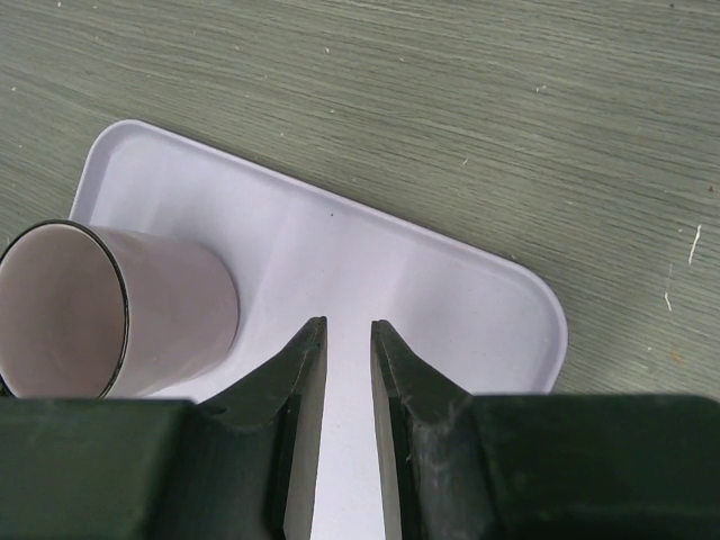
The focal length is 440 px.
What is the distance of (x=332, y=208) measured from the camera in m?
0.241

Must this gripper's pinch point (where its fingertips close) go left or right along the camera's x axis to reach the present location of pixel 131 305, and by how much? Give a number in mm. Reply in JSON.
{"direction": "left", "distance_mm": 89}

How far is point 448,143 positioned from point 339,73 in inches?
2.95

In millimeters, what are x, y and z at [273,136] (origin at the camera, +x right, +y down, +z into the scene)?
(-47, -81, 257)

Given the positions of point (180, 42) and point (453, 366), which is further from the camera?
point (180, 42)

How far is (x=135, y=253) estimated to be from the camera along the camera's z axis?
0.195 m

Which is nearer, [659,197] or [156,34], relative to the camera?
[659,197]

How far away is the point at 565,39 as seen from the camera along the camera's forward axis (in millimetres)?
206

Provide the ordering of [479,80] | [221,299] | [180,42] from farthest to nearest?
[180,42], [221,299], [479,80]

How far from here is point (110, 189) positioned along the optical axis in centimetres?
29.5

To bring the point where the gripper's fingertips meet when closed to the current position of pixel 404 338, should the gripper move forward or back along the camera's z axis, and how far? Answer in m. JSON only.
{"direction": "forward", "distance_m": 0.078}

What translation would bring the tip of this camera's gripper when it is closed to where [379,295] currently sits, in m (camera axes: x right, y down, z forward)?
(0.016, -0.007, 0.082)

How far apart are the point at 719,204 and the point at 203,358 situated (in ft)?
0.827

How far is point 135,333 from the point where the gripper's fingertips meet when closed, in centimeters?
9.3

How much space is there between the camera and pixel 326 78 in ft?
0.809

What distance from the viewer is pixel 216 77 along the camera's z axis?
0.271 m

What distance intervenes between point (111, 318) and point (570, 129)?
26.2cm

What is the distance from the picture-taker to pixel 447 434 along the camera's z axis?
0.043 meters

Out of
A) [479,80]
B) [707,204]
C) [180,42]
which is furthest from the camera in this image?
[180,42]

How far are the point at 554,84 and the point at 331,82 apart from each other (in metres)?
0.115

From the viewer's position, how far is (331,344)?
24.1 centimetres

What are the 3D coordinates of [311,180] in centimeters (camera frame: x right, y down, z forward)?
(-2.4, -5.3, 24.9)

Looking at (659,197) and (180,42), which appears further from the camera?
(180,42)

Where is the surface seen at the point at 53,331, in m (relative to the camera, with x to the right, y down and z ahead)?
(-0.155, 0.029, 0.226)

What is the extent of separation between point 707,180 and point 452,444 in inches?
8.14

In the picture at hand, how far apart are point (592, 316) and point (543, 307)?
0.021m

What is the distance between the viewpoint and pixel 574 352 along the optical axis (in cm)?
20.2
